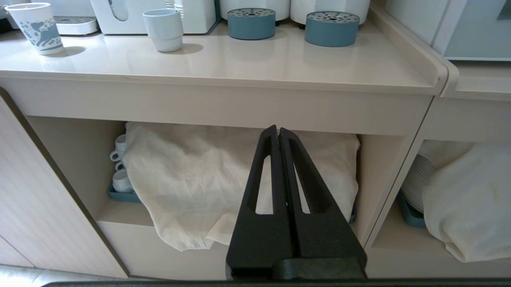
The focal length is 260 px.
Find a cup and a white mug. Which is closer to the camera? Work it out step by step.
Cup: at (162, 19), depth ≈ 53.3 cm
White mug: at (121, 183), depth ≈ 86.5 cm
Depths: 53.3 < 86.5
Closer to the camera: cup
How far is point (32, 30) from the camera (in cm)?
54.6
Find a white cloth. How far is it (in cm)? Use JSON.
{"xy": [187, 160], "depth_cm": 79.3}
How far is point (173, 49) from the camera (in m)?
0.578
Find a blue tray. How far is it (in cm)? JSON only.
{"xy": [412, 216], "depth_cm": 78.4}
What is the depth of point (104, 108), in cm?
54.5
